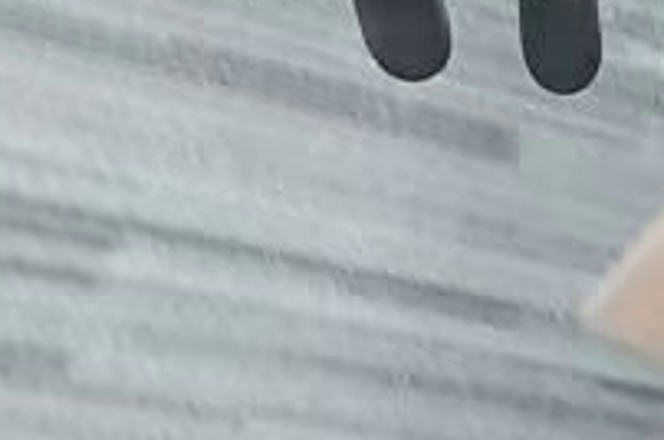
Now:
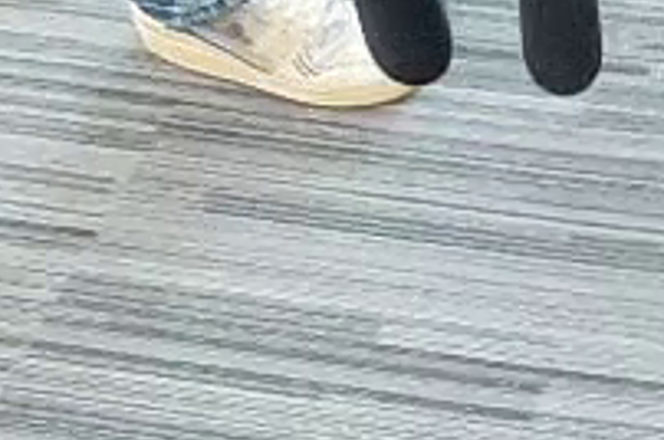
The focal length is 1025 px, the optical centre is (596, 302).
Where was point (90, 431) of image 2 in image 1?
out of view
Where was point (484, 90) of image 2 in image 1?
out of view
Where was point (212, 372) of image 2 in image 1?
out of view
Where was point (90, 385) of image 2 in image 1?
out of view
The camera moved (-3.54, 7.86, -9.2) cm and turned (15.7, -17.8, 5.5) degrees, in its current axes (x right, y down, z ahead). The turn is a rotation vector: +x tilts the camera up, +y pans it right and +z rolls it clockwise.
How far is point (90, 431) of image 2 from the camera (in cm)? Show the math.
In image 1: out of view, so can't triangulate
Depth ~ 64.2 cm
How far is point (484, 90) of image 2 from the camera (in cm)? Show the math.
In image 1: out of view, so can't triangulate
Depth ~ 82.0 cm
